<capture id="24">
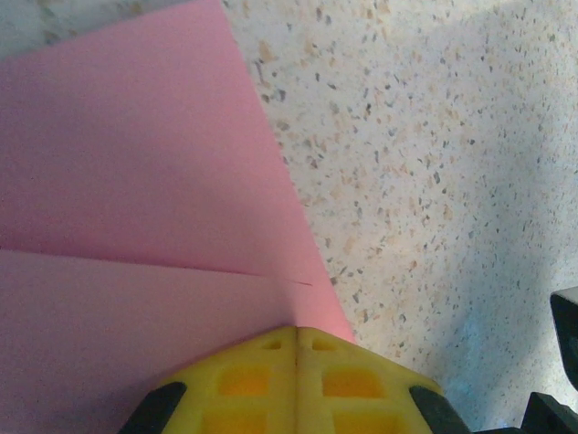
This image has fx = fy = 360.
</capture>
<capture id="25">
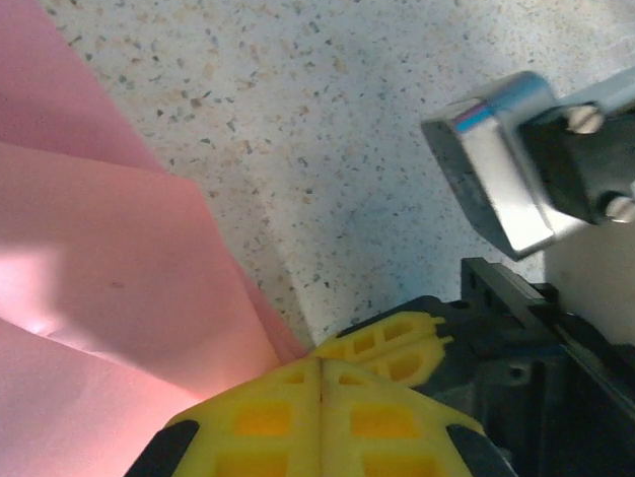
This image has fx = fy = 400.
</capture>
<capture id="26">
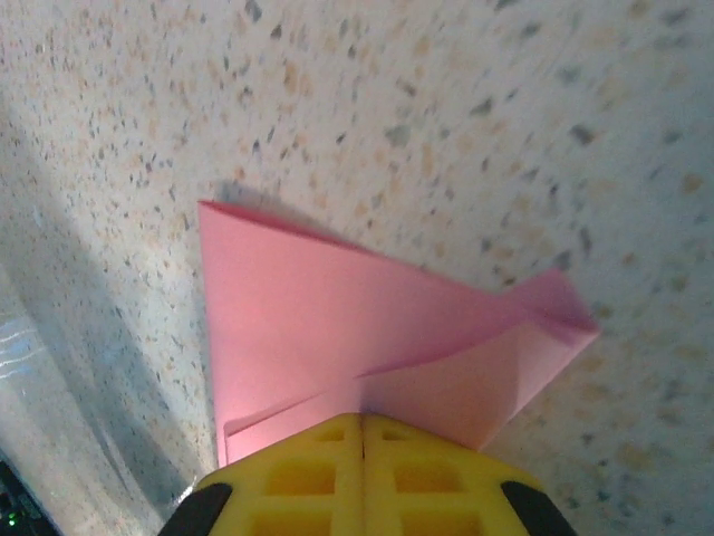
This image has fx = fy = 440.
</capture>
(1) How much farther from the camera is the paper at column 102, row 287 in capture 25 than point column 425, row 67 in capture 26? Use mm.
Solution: 33
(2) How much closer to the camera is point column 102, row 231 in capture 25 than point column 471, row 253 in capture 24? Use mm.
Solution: 55
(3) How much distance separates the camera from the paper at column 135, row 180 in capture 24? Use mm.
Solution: 64
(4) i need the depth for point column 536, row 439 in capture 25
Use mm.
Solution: 103
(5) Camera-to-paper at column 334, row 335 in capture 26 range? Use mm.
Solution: 92
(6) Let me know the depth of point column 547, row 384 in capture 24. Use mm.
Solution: 265
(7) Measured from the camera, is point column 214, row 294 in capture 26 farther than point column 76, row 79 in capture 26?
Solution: No
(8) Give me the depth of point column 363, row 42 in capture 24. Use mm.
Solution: 96
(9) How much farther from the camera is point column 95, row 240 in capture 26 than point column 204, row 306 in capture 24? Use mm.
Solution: 83
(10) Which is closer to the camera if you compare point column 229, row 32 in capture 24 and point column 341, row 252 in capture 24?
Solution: point column 229, row 32 in capture 24
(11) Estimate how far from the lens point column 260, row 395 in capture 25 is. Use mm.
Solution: 73
